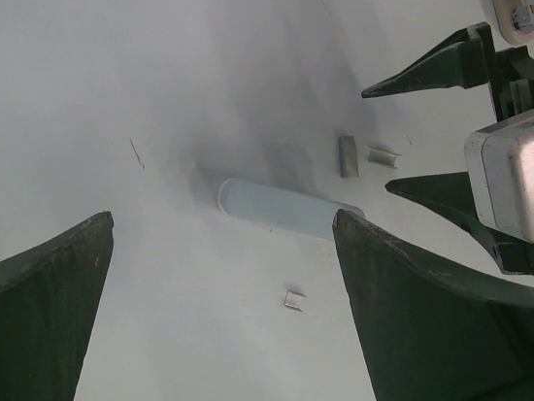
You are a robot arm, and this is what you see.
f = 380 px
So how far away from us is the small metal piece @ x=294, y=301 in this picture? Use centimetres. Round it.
Estimated at 31 cm.
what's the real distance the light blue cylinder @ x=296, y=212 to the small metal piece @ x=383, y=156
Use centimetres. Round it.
I'd say 12 cm.
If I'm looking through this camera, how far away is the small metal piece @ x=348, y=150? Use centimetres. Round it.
Estimated at 32 cm.
